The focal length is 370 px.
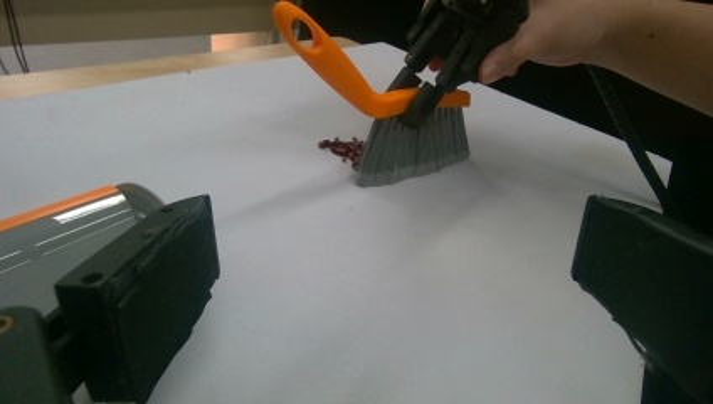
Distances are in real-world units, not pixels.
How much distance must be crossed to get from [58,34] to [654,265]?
1623mm

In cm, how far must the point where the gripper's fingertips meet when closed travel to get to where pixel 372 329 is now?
11.6

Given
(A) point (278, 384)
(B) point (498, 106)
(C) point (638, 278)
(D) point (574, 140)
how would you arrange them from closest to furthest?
(C) point (638, 278), (A) point (278, 384), (D) point (574, 140), (B) point (498, 106)

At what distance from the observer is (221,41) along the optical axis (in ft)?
5.195

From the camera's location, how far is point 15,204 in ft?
0.743

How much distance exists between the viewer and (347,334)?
0.654 ft

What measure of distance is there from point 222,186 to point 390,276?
0.144 meters

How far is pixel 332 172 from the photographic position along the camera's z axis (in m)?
0.321

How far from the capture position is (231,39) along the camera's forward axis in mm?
1612

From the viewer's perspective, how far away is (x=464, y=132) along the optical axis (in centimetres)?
37.7

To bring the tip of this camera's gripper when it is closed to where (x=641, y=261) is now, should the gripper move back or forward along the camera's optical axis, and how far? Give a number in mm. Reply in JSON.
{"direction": "back", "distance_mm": 41}

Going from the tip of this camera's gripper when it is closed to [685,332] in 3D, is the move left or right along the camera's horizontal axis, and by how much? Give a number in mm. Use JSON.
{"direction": "right", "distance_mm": 47}

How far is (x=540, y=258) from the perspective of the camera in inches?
11.08

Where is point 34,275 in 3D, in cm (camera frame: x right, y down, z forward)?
(-16.8, 3.8, 18.8)

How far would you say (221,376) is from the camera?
0.558 ft

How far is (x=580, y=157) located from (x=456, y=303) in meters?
0.333

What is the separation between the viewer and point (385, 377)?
18.4cm

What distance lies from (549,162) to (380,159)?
0.230m

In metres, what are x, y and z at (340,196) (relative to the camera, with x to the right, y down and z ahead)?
(-0.013, -0.005, 0.296)

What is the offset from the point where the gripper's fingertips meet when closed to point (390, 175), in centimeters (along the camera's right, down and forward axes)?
(2.0, -2.5, 21.2)

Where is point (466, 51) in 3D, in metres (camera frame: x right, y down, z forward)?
(0.084, -0.115, 0.279)

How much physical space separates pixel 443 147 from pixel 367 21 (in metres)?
1.006

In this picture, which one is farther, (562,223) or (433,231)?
(562,223)

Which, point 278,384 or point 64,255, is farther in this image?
point 64,255

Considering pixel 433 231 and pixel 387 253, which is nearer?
pixel 387 253

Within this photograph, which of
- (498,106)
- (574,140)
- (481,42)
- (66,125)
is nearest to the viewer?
(481,42)

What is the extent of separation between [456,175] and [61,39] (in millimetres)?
1458
